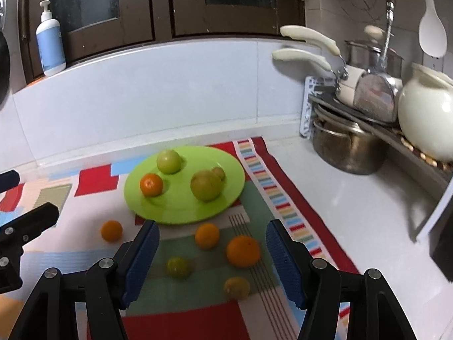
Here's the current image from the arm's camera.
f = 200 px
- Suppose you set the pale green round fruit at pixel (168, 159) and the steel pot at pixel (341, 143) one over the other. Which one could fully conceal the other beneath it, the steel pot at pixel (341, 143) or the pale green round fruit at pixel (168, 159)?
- The steel pot.
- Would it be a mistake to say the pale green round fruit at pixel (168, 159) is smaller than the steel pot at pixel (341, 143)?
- No.
